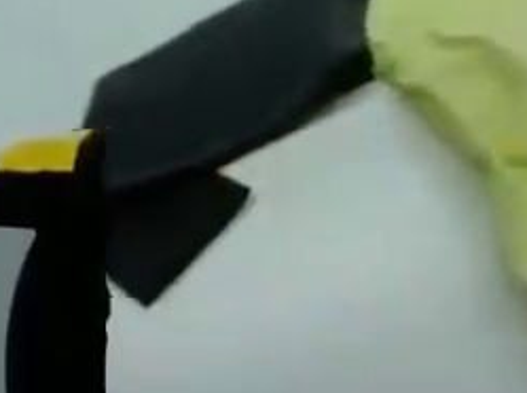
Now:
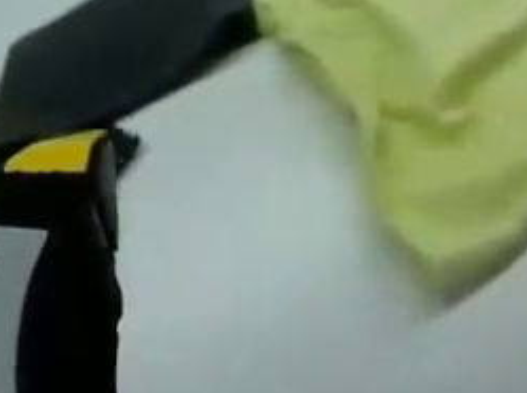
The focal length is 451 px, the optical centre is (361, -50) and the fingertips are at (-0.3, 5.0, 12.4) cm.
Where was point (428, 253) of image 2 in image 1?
out of view
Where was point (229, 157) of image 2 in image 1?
[348, 208]
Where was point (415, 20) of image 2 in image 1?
out of view
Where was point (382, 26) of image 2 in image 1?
[501, 67]
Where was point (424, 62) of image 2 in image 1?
out of view
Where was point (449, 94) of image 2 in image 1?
out of view
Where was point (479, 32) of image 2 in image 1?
out of view
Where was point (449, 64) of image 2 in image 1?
out of view
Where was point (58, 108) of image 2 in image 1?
[152, 151]
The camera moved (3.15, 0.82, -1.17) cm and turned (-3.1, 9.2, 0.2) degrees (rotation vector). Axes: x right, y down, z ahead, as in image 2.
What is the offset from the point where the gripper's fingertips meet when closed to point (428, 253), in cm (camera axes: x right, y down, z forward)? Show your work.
Same point in image 1: out of view, so can't triangulate
Depth by eye ≈ 16.8 cm
Right of the camera ≈ 3.0 cm
Down from the camera ≈ 13.7 cm
Offset = (right, down, depth) − fingertips = (3.0, 13.7, 16.8) − (-0.3, 5.0, 12.4) = (3.3, 8.7, 4.4) cm
Would closing now pinch that exact spot? no
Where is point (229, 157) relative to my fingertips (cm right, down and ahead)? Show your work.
Same point in image 1: (348, 208)
Lens distortion: too large to triangulate
Depth by eye ≈ 21.3 cm
Right of the camera ≈ -7.0 cm
Down from the camera ≈ 11.0 cm
Offset = (right, down, depth) − fingertips = (-7.0, 11.0, 21.3) − (-0.3, 5.0, 12.4) = (-6.7, 6.0, 8.9) cm
Would closing now pinch that exact spot? no
